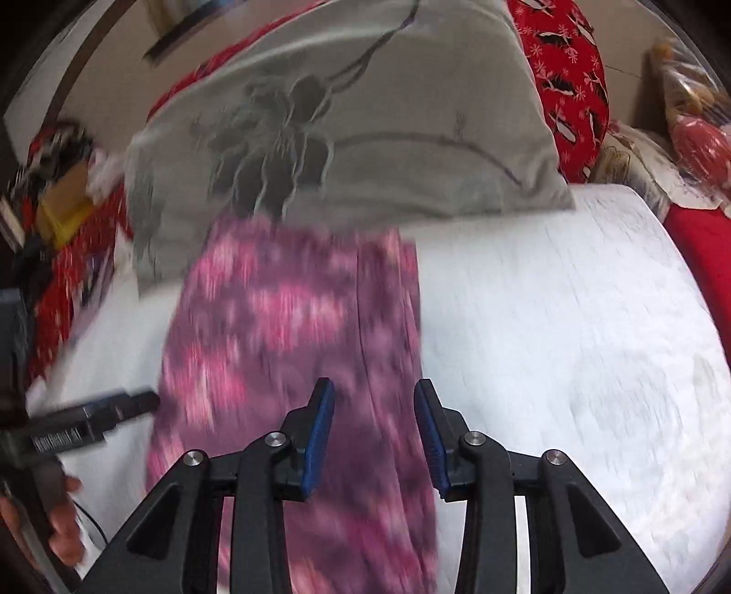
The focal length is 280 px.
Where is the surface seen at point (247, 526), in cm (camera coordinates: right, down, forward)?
(-2.7, 4.8, 4.5)

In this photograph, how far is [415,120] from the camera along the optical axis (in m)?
0.21

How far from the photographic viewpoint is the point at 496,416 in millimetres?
153

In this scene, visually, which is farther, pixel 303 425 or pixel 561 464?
pixel 303 425

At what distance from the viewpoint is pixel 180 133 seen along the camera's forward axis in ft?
0.84

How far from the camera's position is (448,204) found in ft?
0.84

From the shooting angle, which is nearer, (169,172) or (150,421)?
(150,421)

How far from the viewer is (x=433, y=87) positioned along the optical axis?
18.3 cm

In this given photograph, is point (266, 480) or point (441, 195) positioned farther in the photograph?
point (441, 195)

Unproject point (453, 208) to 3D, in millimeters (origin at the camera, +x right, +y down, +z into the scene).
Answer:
(84, -103, 261)

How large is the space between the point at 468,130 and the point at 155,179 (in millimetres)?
413

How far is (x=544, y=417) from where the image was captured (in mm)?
142

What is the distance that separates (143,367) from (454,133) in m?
0.42

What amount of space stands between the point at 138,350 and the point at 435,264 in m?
0.38

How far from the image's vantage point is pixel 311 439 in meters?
0.08

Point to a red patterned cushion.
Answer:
(567, 78)

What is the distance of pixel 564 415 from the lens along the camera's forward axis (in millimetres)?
137

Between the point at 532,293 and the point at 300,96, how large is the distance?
0.923 feet
